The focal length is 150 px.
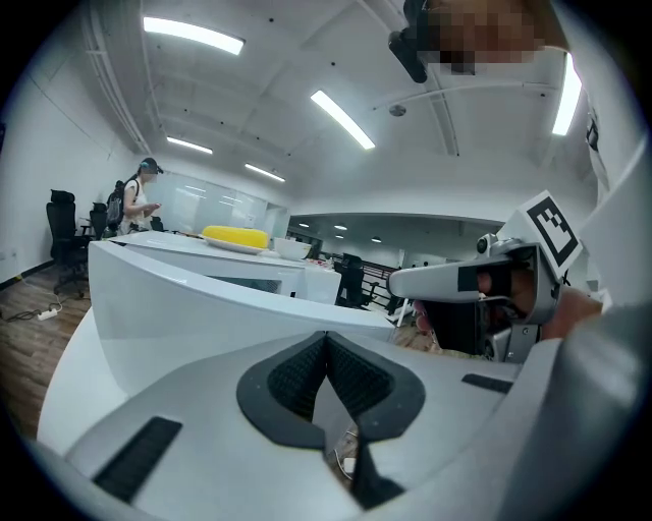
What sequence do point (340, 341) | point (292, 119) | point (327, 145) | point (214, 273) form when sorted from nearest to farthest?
point (340, 341) → point (214, 273) → point (292, 119) → point (327, 145)

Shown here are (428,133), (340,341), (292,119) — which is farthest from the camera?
(292,119)

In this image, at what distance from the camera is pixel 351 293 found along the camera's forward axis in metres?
2.17

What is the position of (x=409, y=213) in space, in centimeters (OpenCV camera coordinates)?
(164.5, -89.9, 275.4)

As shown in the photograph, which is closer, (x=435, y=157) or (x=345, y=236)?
(x=435, y=157)

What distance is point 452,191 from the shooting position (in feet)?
7.12

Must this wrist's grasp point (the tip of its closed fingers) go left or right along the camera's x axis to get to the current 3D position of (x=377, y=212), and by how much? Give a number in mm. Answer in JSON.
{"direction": "right", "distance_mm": 1142}

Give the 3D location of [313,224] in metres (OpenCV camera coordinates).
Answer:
(-0.484, -1.360, 5.983)

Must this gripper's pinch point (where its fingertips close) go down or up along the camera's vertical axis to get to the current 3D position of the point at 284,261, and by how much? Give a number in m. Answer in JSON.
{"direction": "up", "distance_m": 0.048}

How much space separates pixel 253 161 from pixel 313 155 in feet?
7.00

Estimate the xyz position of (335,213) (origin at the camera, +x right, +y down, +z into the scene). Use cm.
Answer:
(27.7, -124.4, 409.1)

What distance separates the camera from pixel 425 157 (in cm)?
245.9

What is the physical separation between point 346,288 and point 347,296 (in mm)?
134

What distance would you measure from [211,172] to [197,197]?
91.3 centimetres

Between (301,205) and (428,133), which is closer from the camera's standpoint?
(428,133)

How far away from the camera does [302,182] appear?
5221mm

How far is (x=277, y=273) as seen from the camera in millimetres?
290

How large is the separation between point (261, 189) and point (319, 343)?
19.320 ft

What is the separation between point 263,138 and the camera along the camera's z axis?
348.4 centimetres

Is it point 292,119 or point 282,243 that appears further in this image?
point 292,119

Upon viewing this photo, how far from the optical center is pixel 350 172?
373.9cm

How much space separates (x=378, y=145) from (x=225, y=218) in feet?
15.60

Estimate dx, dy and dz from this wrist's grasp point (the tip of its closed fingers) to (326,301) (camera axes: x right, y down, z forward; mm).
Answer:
(-6, 50, 249)

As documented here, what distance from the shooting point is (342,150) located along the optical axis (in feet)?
11.21

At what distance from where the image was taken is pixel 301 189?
5.24m

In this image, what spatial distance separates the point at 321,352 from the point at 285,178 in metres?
6.09

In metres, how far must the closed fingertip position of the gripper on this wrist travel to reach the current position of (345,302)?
2.28
